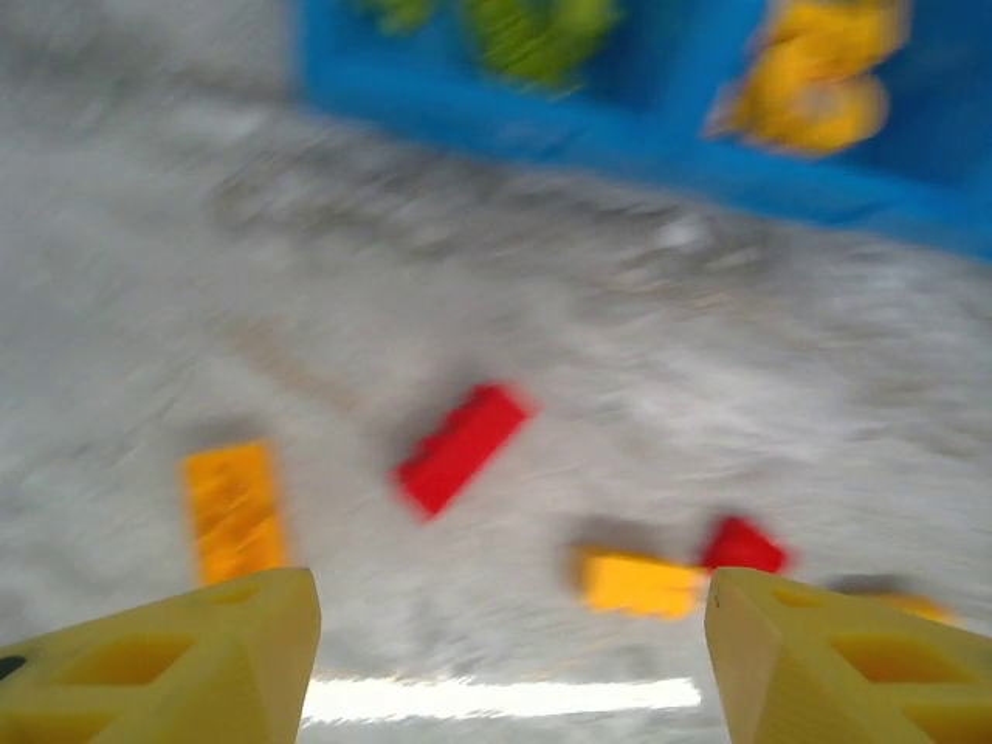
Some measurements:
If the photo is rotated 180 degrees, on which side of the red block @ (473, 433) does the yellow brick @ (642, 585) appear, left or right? left
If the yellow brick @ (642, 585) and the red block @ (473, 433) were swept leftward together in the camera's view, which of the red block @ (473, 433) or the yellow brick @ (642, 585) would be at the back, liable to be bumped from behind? the yellow brick
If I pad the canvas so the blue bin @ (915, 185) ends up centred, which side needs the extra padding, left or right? right
